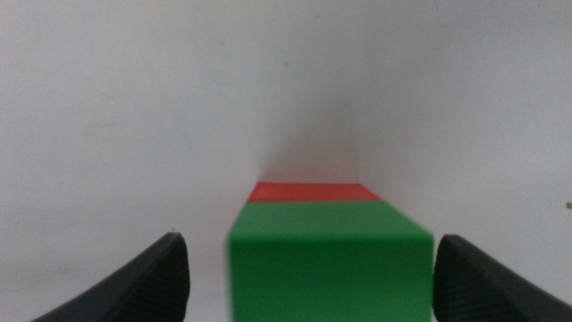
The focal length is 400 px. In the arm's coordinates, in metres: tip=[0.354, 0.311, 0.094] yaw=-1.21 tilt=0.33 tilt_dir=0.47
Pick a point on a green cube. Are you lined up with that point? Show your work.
Green cube: at (331, 267)
Where the gripper would land: (308, 268)
Gap right in the picture ≈ 0.006 m
Gap up in the picture ≈ 0.003 m
Picture right, in the arm's axes = (cos(yaw), sin(yaw)) = (cos(-1.21), sin(-1.21)) = (0.353, -0.936)
Picture up, in the arm's axes = (-sin(yaw), cos(yaw)) = (0.936, 0.353)
Move = gap right × picture right + gap up × picture up = 0.006 × (0.353, -0.936) + 0.003 × (0.936, 0.353) = (0.005, -0.005) m
New position = tip + move = (0.354, 0.311) + (0.005, -0.005) = (0.359, 0.306) m
Length of the move = √(0.005² + (-0.005)²) = 0.007 m
Lined up (within 0.02 m)? 0.007 < 0.02, so yes
